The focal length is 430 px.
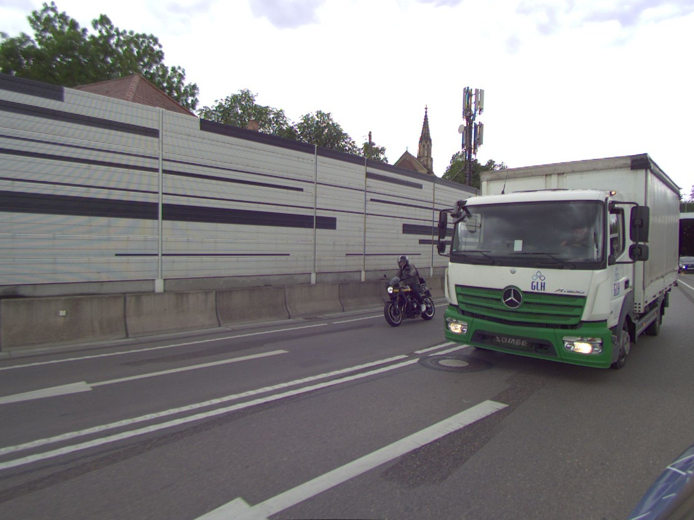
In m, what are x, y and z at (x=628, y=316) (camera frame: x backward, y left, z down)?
(-5.91, -3.78, 0.73)

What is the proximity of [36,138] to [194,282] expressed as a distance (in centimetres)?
454

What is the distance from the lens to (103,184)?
31.1 feet

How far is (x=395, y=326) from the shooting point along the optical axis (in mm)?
10063

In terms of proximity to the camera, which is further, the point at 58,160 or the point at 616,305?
the point at 58,160

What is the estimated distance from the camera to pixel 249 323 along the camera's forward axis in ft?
34.3

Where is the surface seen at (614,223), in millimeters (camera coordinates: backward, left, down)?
(-5570, -3403, -446)

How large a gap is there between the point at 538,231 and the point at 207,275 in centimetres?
803

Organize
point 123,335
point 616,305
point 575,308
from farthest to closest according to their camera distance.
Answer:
point 123,335 > point 616,305 > point 575,308

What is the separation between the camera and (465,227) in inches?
270

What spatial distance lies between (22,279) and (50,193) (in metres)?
1.79

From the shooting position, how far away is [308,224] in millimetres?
13699

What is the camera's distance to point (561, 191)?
593 cm

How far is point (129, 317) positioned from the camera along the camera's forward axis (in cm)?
867

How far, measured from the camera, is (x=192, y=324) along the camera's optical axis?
373 inches

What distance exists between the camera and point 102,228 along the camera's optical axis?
9.51 m

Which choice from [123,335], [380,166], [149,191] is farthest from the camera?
[380,166]

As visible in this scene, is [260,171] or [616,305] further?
[260,171]

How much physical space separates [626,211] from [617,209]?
38cm

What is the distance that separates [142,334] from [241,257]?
12.7ft

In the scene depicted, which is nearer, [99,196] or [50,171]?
[50,171]

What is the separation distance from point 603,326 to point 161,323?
8002 millimetres

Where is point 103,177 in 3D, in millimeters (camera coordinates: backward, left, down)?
(-9460, 5451, -1785)
